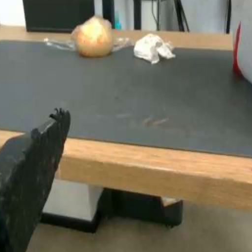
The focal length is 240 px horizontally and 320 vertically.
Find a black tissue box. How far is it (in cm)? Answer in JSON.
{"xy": [58, 11], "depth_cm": 76.8}
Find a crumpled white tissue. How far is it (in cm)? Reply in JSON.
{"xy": [152, 48], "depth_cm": 49.0}
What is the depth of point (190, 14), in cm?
294.2
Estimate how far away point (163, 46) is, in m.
0.505
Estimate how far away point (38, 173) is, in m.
0.094
